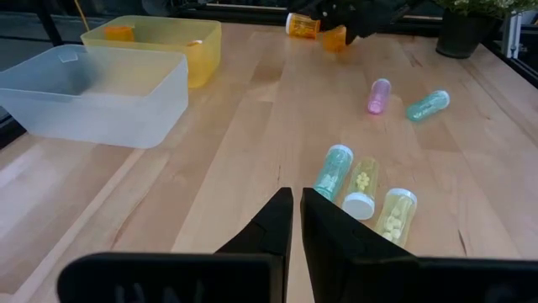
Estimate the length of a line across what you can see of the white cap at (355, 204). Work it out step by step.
Physical size ≈ 2.8 cm
Endpoints: (344, 198), (373, 213)
Size in pixels = √((373 - 344)² + (213 - 198)²) = 33 px
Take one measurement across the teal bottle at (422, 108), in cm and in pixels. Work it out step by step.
Physical size ≈ 6.1 cm
Endpoints: (408, 116), (448, 95)
Size in pixels = √((448 - 408)² + (116 - 95)²) = 45 px
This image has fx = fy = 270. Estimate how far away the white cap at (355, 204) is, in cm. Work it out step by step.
Distance = focal length × physical size / size in pixels = 270 × 2.8 / 33 = 22.9 cm
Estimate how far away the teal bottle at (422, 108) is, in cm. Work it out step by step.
Distance = focal length × physical size / size in pixels = 270 × 6.1 / 45 = 36.6 cm
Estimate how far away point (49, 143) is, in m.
0.321
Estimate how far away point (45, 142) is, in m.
0.323
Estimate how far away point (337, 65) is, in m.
0.520
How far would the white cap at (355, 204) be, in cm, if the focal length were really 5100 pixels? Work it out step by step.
Distance = focal length × physical size / size in pixels = 5100 × 2.8 / 33 = 432.7 cm
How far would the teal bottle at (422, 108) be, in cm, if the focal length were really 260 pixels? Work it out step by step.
Distance = focal length × physical size / size in pixels = 260 × 6.1 / 45 = 35.2 cm
